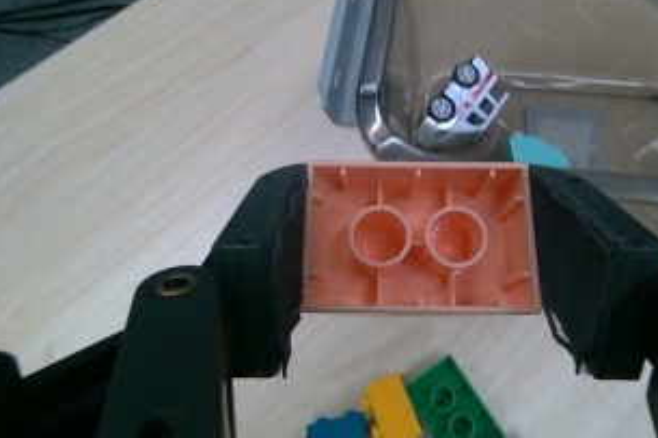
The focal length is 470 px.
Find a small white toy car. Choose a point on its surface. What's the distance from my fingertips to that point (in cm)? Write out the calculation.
Where the fingertips would meet: at (417, 210), depth ≈ 11.4 cm
Small white toy car: at (462, 113), depth ≈ 28.6 cm
Forward = object depth - fingertip depth = 28.6 - 11.4 = 17.2 cm
Right of the fingertips ≈ 4.2 cm
Down from the fingertips ≈ -4.8 cm
Total distance = √(forward² + right² + down²) = √(17.2² + 4.2² + (-4.8)²) = 18.3 cm
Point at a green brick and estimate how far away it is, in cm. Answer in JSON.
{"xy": [451, 411], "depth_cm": 24.1}
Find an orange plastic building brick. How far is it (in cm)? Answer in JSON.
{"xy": [391, 417], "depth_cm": 23.2}
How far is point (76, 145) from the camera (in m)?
0.347
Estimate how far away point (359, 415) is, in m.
0.248
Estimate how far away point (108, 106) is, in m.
0.359
